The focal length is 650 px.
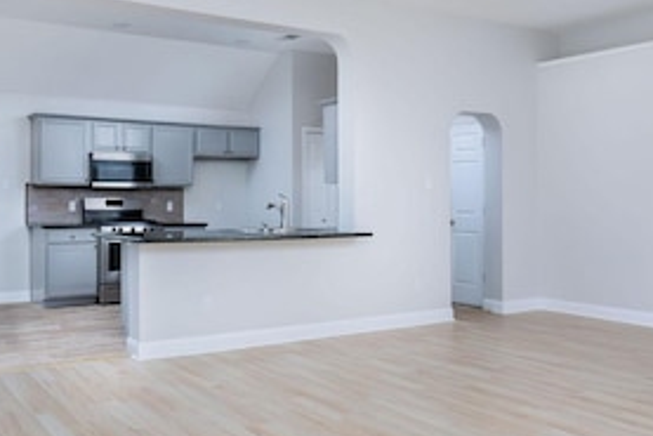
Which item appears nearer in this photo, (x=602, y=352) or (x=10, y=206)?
(x=602, y=352)

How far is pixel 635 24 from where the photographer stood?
23.2 feet

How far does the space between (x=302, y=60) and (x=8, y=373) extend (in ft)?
17.7

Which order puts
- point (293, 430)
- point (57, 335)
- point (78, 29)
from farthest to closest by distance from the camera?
point (78, 29) > point (57, 335) > point (293, 430)

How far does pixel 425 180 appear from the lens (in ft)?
20.8

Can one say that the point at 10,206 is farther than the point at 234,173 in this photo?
No

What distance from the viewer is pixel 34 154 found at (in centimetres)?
678

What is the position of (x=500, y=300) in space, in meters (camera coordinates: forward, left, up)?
(7.15, -1.67, -0.83)

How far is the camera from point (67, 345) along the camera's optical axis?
4892 mm

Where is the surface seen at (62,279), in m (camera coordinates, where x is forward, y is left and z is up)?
(6.75, 2.95, -0.69)

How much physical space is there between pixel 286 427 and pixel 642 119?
4906 mm

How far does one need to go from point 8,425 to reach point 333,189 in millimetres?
5582

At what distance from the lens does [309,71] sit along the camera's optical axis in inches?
322

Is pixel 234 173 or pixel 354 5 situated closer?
pixel 354 5

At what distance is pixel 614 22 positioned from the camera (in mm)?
7196

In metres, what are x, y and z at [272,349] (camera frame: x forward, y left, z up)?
(5.05, 0.46, -1.02)

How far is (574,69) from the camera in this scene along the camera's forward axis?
281 inches

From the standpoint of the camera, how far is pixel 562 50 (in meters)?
7.59

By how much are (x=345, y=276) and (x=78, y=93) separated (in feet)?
12.8

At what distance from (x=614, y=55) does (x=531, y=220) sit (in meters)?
1.76

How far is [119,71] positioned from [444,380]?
495 centimetres

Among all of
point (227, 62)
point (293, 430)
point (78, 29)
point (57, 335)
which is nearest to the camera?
point (293, 430)

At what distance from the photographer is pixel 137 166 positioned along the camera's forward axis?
298 inches
